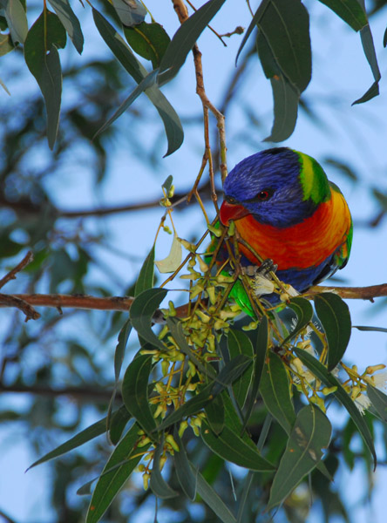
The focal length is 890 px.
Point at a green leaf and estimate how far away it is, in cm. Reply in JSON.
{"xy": [138, 78], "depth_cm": 42.5}
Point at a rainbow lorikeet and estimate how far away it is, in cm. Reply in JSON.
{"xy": [288, 217], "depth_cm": 53.3}
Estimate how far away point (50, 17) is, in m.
0.43
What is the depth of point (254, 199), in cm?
51.9
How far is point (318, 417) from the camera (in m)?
0.38
